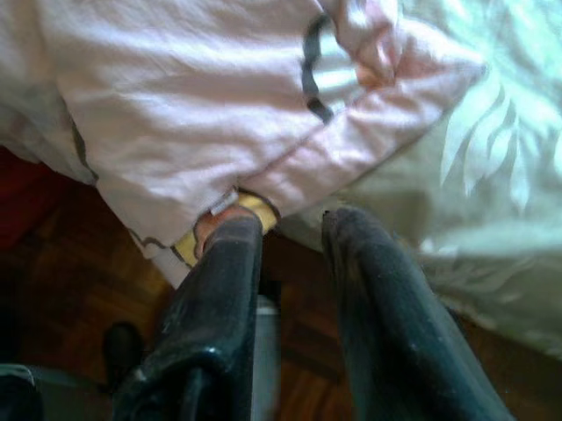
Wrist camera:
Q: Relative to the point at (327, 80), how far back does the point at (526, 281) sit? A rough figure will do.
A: It's 5 centimetres farther away.
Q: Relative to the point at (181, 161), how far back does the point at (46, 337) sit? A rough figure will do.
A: It's 61 centimetres farther away.
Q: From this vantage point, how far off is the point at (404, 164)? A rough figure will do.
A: The depth is 28 centimetres.
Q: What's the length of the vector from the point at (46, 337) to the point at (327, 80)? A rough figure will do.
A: Straight line: 93 centimetres.
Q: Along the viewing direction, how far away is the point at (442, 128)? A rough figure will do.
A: Estimated at 27 centimetres.
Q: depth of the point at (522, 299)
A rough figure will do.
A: Approximately 31 centimetres.
